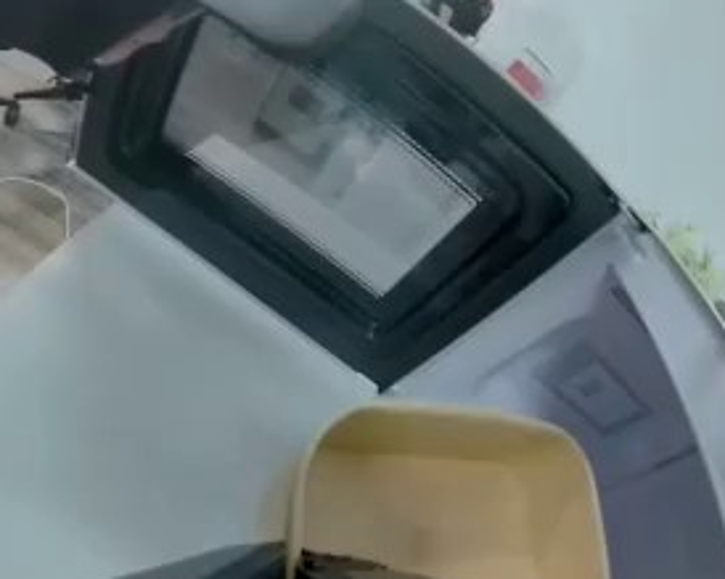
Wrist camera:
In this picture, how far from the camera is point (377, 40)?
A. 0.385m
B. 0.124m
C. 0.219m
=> C.
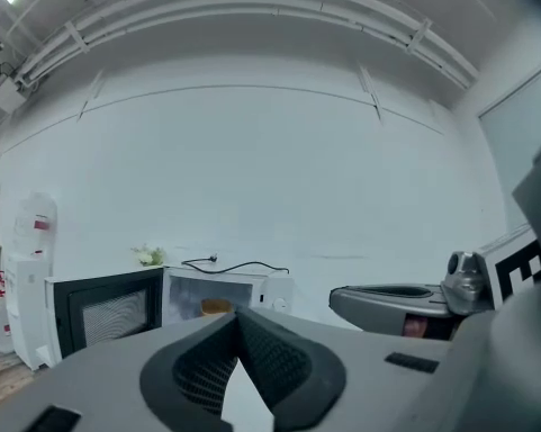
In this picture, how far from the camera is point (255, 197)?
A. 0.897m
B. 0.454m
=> A.
